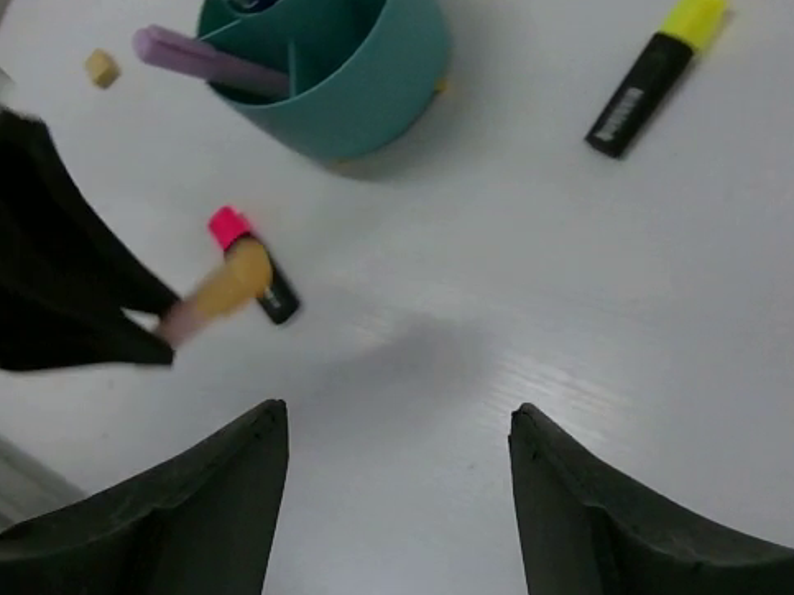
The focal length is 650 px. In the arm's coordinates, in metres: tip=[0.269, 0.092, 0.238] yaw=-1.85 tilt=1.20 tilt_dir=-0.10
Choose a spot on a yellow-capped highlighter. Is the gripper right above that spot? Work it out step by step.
Yellow-capped highlighter: pixel (687, 33)
Going straight down, the gripper lands at: (582, 477)
Error right in the image ~ 0.078 m
Error up in the image ~ 0.239 m
Image right, in the arm's axes = (cos(yaw), sin(yaw)) = (cos(-1.85), sin(-1.85)) = (-0.276, -0.961)
Image up, in the arm's axes = (-sin(yaw), cos(yaw)) = (0.961, -0.276)
Move = error right * image right + error up * image up = 0.078 * (-0.276, -0.961) + 0.239 * (0.961, -0.276) = (0.208, -0.141) m
Target = tip + move = (0.269, 0.092) + (0.208, -0.141) = (0.477, -0.049) m
Distance to move = sqrt(0.208**2 + (-0.141)**2) = 0.251 m
Lined up (within 0.02 m)? 0.251 >= 0.02, so no
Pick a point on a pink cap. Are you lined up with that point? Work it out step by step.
Pink cap: pixel (230, 226)
Going straight down, the gripper lands at: (582, 477)
Error right in the image ~ -0.240 m
Error up in the image ~ 0.184 m
Image right, in the arm's axes = (cos(yaw), sin(yaw)) = (cos(-1.85), sin(-1.85)) = (-0.276, -0.961)
Image up, in the arm's axes = (-sin(yaw), cos(yaw)) = (0.961, -0.276)
Move = error right * image right + error up * image up = -0.240 * (-0.276, -0.961) + 0.184 * (0.961, -0.276) = (0.243, 0.180) m
Target = tip + move = (0.269, 0.092) + (0.243, 0.180) = (0.512, 0.272) m
Distance to move = sqrt(0.243**2 + 0.180**2) = 0.302 m
Lined up (within 0.02 m)? 0.302 >= 0.02, so no
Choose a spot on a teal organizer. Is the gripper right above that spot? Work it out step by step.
Teal organizer: pixel (380, 78)
Going straight down, the gripper lands at: (582, 477)
Error right in the image ~ -0.088 m
Error up in the image ~ 0.223 m
Image right, in the arm's axes = (cos(yaw), sin(yaw)) = (cos(-1.85), sin(-1.85)) = (-0.276, -0.961)
Image up, in the arm's axes = (-sin(yaw), cos(yaw)) = (0.961, -0.276)
Move = error right * image right + error up * image up = -0.088 * (-0.276, -0.961) + 0.223 * (0.961, -0.276) = (0.239, 0.023) m
Target = tip + move = (0.269, 0.092) + (0.239, 0.023) = (0.508, 0.115) m
Distance to move = sqrt(0.239**2 + 0.023**2) = 0.240 m
Lined up (within 0.02 m)? 0.240 >= 0.02, so no
